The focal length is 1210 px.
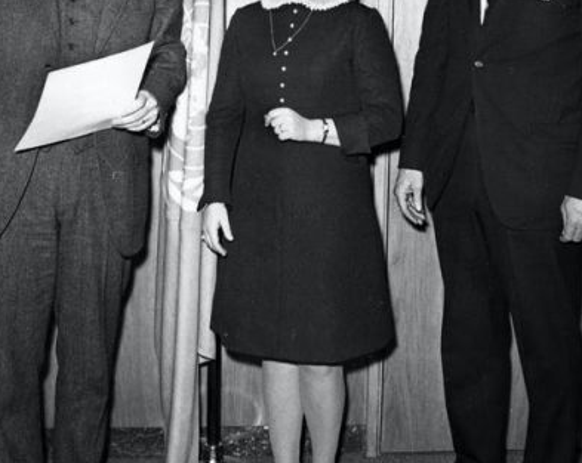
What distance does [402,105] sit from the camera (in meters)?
3.18

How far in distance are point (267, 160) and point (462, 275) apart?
27.5 inches

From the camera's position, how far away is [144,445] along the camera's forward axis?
4.03 meters

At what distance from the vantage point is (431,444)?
13.7 feet

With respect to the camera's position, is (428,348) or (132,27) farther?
(428,348)

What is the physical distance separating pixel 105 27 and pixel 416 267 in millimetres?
1524

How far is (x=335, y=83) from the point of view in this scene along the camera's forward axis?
3195 millimetres

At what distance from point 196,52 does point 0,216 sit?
706 millimetres

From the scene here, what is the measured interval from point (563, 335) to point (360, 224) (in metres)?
0.62

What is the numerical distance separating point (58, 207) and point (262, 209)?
543 mm

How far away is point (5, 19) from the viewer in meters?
2.98

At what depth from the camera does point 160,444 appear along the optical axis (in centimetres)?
404

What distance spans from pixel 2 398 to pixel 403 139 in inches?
54.2

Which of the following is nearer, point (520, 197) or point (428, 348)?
point (520, 197)

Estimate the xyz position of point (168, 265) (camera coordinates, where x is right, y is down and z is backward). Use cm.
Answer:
(-35, 10, -340)

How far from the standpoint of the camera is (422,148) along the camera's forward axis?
3.48 m

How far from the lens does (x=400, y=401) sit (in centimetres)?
414

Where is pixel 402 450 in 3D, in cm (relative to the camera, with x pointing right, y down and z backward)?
(37, 74, -416)

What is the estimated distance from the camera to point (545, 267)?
3294 mm

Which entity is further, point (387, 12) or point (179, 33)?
point (387, 12)

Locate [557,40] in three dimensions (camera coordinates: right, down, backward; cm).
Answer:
(70, -50, -322)
